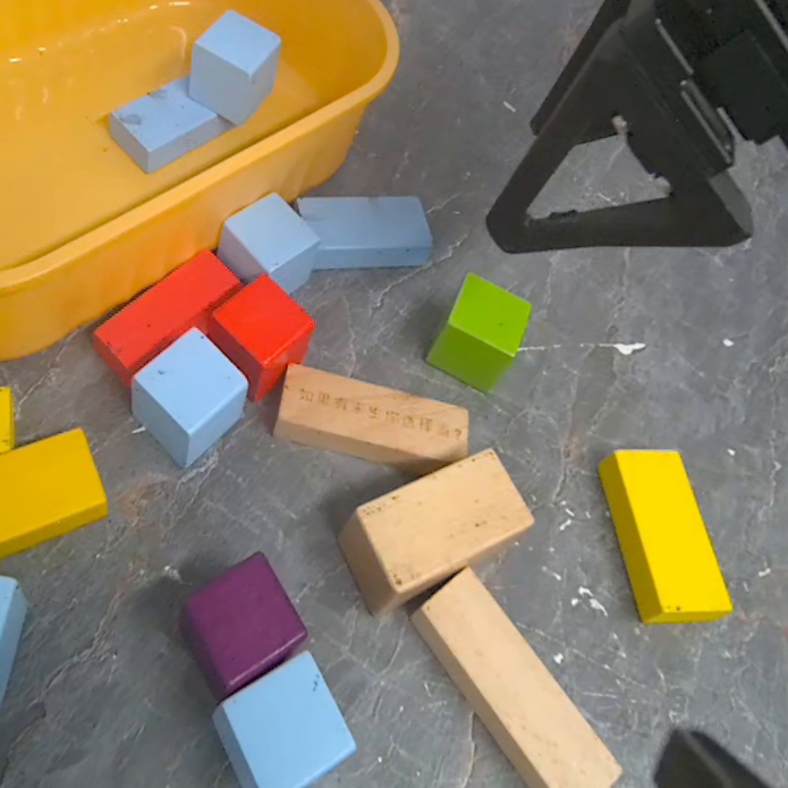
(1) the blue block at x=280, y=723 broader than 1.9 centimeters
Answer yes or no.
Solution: Yes.
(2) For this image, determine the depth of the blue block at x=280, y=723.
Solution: In this image, the depth of the blue block at x=280, y=723 is roughly 21.9 centimeters.
